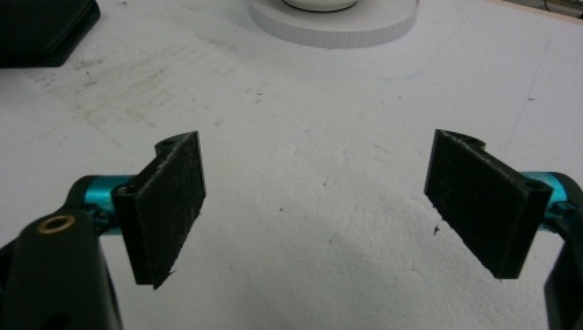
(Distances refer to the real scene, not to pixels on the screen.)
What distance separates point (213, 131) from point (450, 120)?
15.0 cm

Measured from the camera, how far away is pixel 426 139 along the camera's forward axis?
0.179 metres

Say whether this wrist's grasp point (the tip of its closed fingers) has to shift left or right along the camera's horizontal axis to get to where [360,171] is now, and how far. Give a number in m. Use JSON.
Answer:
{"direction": "right", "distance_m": 0.029}

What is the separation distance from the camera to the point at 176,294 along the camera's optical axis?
0.396 ft

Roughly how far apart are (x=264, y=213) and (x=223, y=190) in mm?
26

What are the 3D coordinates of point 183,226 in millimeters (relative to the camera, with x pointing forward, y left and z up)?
(91, 33, -18)

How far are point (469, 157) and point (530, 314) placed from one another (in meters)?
0.078

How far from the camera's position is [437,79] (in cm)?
22.2

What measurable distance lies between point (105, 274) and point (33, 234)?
2.2cm

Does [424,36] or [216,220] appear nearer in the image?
[216,220]

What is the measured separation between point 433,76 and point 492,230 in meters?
0.177

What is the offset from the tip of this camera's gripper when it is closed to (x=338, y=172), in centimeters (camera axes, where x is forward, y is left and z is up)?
(5.0, -1.7, 0.5)

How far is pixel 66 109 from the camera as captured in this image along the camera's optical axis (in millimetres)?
198

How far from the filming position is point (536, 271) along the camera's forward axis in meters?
0.127

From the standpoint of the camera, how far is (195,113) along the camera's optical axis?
0.195m

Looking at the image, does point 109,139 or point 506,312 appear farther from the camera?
point 109,139

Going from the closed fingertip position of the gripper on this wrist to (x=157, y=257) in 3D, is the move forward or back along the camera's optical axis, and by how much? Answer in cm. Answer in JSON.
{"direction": "back", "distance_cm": 3.7}

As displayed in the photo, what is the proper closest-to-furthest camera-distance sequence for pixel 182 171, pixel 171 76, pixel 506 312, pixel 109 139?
pixel 182 171 < pixel 506 312 < pixel 109 139 < pixel 171 76

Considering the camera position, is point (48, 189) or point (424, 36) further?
point (424, 36)

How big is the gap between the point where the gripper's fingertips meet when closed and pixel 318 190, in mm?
43

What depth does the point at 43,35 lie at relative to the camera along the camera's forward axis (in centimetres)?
23.3

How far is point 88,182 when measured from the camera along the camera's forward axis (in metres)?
0.081

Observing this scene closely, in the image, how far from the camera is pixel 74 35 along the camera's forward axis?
248 mm

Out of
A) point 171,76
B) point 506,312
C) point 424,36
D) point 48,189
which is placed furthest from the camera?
point 424,36

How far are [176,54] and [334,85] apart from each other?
5.20 inches

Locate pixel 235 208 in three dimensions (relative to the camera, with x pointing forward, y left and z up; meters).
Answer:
(0.147, 0.027, -0.021)

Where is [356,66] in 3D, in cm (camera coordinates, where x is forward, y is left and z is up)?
(23.1, -5.2, 7.7)
